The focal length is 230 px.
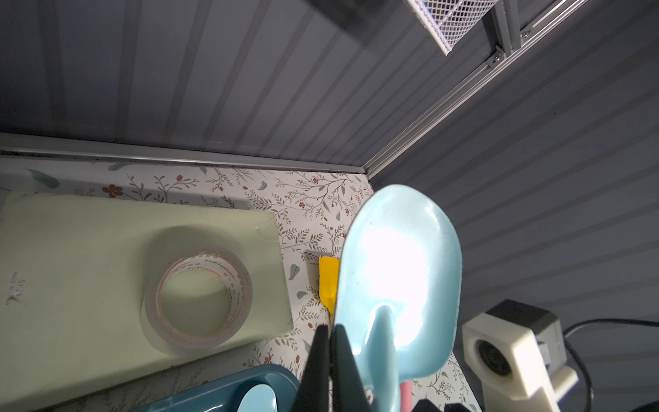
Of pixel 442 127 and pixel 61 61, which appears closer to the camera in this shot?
pixel 61 61

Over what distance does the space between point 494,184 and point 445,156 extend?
0.452 feet

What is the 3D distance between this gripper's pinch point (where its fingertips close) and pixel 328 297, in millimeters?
345

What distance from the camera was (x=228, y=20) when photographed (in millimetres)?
268

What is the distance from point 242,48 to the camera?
0.991ft

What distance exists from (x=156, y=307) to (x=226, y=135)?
299 millimetres

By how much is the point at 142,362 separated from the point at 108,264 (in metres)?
0.095

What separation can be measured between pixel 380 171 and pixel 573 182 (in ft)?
1.506

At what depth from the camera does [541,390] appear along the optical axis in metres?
0.115

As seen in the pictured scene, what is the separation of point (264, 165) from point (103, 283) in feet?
1.063

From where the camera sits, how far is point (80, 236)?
0.739 feet

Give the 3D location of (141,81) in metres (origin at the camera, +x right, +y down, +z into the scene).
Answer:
(-0.232, -0.144, 0.286)

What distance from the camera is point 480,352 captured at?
5.60 inches

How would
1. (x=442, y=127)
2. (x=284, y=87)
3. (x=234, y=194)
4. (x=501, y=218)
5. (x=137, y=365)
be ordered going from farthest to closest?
(x=442, y=127), (x=501, y=218), (x=234, y=194), (x=284, y=87), (x=137, y=365)

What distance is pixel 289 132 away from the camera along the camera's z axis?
0.487 meters

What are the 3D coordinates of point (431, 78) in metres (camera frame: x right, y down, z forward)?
(0.235, -0.273, 0.530)

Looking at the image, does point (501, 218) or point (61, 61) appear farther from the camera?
point (501, 218)

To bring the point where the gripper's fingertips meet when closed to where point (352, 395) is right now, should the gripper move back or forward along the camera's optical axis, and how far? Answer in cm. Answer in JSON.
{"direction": "back", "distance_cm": 3.4}

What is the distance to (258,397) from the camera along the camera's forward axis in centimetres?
27.3

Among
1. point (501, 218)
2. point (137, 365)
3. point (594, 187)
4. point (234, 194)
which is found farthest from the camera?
point (501, 218)

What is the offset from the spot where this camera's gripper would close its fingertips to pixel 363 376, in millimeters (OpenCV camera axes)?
(14, 14, -3)

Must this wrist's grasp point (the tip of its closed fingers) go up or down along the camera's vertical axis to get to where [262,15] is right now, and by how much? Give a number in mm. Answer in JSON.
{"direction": "up", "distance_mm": 265}

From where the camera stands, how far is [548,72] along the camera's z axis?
499 mm

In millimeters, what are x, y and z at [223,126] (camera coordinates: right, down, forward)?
(-184, -128, 402)

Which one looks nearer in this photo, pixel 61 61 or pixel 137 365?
pixel 137 365

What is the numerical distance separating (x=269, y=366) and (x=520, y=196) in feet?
2.047

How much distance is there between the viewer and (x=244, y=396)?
0.265m
